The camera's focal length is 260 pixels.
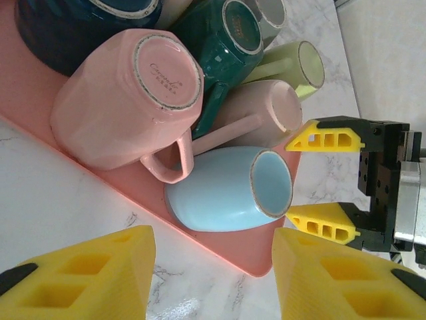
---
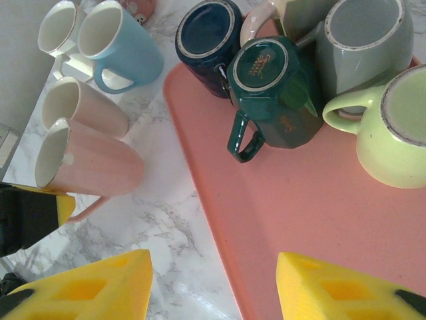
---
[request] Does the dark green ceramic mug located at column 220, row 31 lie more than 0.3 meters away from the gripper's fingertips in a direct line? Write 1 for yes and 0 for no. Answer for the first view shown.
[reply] 0
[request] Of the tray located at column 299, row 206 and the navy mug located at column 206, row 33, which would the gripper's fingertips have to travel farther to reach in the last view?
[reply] the navy mug
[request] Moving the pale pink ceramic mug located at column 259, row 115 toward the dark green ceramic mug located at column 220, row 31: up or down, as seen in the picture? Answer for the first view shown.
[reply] up
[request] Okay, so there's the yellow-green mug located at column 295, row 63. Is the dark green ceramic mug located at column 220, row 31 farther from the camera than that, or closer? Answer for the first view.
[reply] closer
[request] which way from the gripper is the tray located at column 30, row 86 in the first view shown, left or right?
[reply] left
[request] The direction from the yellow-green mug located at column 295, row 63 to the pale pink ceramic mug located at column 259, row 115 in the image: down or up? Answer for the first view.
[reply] down
